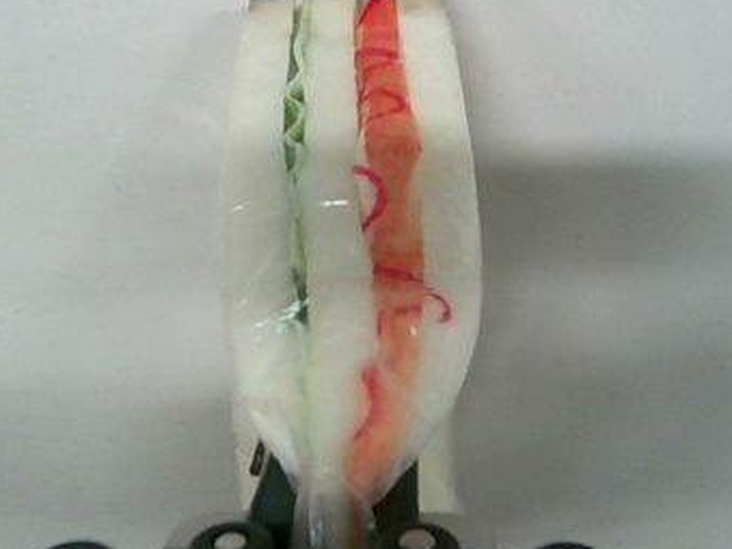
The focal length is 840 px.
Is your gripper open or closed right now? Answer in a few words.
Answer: Closed on an item
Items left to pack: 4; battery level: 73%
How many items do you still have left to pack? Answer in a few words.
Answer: 4 items
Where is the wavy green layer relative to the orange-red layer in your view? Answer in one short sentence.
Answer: The wavy green layer is to the left of the orange-red layer, with a white layer between them.
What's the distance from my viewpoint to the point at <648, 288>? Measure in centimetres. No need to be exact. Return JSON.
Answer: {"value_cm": 23}
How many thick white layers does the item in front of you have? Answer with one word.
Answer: Three
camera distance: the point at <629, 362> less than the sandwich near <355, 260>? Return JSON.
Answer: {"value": false}
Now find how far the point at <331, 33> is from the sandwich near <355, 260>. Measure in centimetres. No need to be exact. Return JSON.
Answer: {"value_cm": 6}
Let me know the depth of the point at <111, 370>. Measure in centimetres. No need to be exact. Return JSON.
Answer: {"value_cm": 25}
